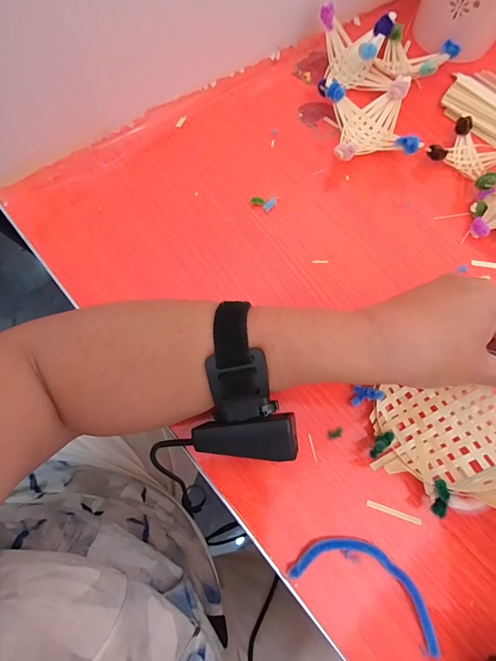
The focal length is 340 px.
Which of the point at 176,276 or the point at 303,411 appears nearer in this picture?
the point at 303,411

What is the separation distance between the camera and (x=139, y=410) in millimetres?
210

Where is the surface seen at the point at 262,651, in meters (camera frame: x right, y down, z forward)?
(0.016, 0.361, 0.385)

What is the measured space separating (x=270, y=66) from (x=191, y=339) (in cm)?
35.4

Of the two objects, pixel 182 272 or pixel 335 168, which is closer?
pixel 182 272

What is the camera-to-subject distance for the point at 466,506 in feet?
0.765

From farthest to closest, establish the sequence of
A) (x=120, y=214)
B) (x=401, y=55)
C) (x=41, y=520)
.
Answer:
(x=401, y=55) → (x=120, y=214) → (x=41, y=520)

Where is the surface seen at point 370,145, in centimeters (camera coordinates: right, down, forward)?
(12.7, -19.2, 35.6)

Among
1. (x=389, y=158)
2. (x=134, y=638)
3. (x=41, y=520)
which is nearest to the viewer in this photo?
(x=134, y=638)

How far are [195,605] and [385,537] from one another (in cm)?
16.3

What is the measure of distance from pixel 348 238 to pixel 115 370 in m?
0.239

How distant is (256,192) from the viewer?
1.092 ft

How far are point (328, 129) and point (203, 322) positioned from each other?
0.920ft

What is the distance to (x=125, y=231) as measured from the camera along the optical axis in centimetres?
31.2

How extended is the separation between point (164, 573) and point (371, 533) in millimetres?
171

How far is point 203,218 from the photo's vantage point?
1.060 ft

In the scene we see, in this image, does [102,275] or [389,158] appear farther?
[389,158]

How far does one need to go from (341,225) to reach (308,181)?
0.058 meters

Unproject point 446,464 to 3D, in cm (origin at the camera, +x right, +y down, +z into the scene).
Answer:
(14.6, 9.9, 25.2)

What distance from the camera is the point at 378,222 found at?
0.330 meters

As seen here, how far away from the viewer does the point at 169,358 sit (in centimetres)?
20.7

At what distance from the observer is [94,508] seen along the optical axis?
1.132 ft

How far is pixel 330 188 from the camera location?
13.36 inches
